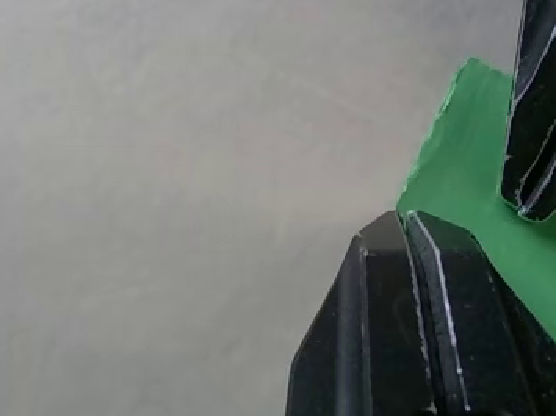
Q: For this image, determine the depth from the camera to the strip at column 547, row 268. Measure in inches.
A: ~4.0 in.
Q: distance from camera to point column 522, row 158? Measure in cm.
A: ~10.1 cm.
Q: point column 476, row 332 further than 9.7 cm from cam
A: Nope.
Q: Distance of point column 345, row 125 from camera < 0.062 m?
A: Nope.
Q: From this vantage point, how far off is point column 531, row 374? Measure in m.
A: ~0.062 m.
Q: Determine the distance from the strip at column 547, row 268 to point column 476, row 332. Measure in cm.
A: ~4.5 cm.
